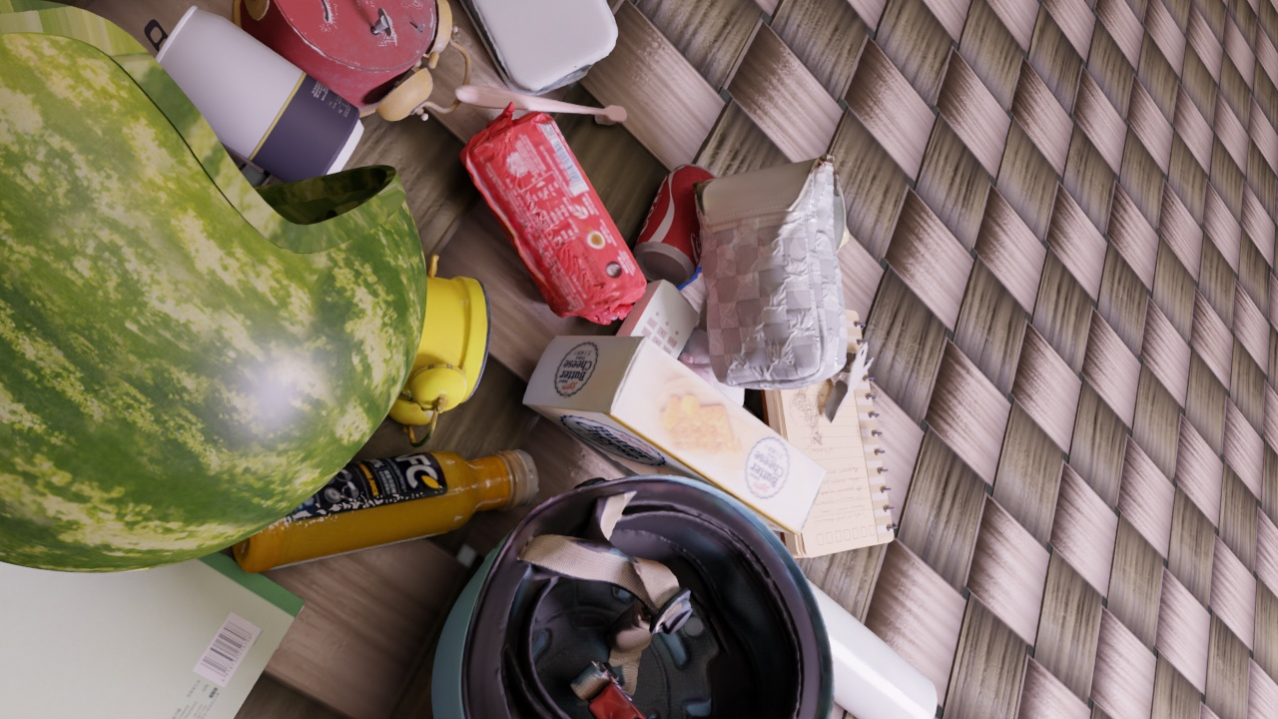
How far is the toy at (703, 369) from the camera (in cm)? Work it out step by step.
Edge pixels: (685, 343), (745, 390)
Real span ≈ 6.3 cm
Span in pixels = √((745 − 685)² + (390 − 343)²) = 76 px
Focal length ≈ 920 px
Depth = focal length × real span / span in pixels = 920 × 6.3 / 76 = 76.3 cm
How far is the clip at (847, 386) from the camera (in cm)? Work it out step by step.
Edge pixels: (868, 349), (823, 412)
Real span ≈ 6.9 cm
Span in pixels = √((868 − 823)² + (412 − 349)²) = 77 px
Depth = focal length × real span / span in pixels = 920 × 6.9 / 77 = 82.4 cm
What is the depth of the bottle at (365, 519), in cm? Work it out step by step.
Edge pixels: (232, 546), (537, 482)
Real span ≈ 19.2 cm
Span in pixels = √((537 − 232)² + (546 − 482)²) = 312 px
Depth = focal length × real span / span in pixels = 920 × 19.2 / 312 = 56.6 cm
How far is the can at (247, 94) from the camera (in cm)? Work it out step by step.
Edge pixels: (164, 40), (345, 164)
Real span ≈ 13.3 cm
Span in pixels = √((345 − 164)² + (164 − 40)²) = 219 px
Depth = focal length × real span / span in pixels = 920 × 13.3 / 219 = 55.9 cm
